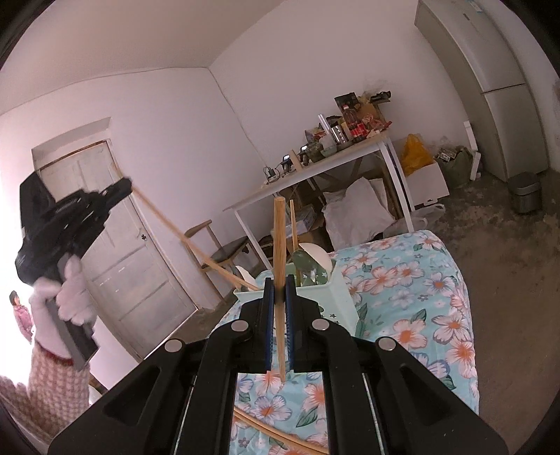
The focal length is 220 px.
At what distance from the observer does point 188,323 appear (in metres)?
1.76

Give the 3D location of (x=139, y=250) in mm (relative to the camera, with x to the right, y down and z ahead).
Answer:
(-1249, 172, 1665)

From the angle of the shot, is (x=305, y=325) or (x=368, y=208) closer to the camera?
(x=305, y=325)

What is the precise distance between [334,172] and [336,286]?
6.563ft

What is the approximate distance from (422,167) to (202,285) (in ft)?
7.14

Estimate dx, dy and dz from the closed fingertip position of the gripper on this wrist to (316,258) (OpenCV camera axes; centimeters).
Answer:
(4.8, -0.3, 13.8)

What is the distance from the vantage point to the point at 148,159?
1.73m

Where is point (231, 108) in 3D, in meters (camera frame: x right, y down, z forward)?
(-0.643, -1.720, 2.616)

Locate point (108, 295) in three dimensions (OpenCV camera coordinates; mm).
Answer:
(-1427, 540, 1353)

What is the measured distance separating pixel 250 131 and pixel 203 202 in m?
1.26

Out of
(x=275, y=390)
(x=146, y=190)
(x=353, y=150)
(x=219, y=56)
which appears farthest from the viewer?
(x=219, y=56)

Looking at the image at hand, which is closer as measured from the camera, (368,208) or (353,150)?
(353,150)

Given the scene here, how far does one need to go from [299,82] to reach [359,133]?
50.07 inches

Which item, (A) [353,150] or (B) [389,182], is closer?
(A) [353,150]

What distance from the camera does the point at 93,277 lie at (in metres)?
1.29

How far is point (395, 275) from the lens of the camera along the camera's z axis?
0.37m

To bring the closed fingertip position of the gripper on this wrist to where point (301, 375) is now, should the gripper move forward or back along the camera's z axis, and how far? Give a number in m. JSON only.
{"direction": "forward", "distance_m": 0.155}

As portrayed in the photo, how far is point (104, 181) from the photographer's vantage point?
1.47m

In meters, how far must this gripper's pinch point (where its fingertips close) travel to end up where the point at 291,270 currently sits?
0.23

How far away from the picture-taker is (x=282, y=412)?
228mm

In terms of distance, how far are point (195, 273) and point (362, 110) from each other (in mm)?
2065

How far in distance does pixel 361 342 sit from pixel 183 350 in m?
0.07

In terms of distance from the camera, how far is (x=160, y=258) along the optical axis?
1.81 metres

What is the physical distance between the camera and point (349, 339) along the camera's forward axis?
0.223 feet

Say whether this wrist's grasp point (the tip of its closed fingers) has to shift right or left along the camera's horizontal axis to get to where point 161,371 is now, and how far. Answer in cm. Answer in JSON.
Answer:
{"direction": "left", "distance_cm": 3.9}

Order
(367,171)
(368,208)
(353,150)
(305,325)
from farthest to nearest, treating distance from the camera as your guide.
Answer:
(367,171) > (368,208) > (353,150) > (305,325)

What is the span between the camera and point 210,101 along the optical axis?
2378 millimetres
